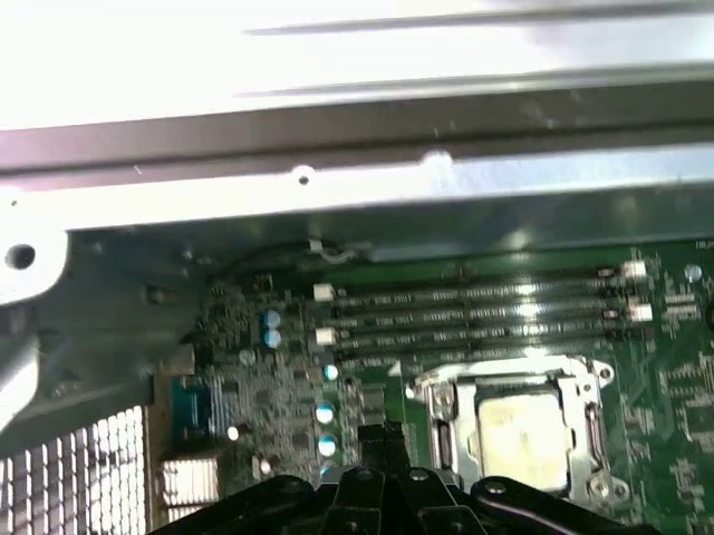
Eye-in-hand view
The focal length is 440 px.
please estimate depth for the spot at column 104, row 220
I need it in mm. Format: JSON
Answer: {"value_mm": 75}
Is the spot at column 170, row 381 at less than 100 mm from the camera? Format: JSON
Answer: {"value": false}
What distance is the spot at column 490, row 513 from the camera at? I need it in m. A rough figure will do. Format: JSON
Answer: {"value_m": 0.10}
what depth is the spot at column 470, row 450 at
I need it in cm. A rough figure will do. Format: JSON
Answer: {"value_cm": 21}
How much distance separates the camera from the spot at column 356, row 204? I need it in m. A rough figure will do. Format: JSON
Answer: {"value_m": 0.08}
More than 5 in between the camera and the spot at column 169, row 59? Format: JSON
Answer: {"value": true}
